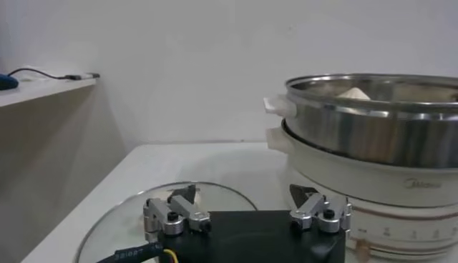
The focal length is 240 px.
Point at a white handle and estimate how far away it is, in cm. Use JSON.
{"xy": [279, 106], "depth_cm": 35.6}
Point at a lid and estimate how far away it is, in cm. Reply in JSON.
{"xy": [117, 233], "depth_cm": 38.0}
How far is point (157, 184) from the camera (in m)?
0.516
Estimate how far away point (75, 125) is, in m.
0.714
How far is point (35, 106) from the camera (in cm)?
69.2
